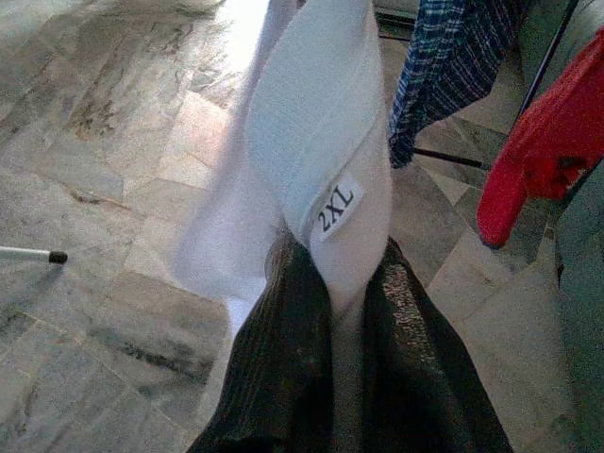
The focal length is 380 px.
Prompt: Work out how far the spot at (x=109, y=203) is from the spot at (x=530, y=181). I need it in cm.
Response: 85.6 cm.

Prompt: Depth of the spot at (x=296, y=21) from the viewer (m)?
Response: 0.067 m.

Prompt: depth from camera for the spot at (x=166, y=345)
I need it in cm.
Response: 70.9 cm.

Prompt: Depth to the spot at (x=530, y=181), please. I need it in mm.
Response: 510 mm.

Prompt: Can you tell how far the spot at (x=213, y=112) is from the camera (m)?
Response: 1.125 m.

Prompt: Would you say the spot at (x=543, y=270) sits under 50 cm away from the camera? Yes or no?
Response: No.

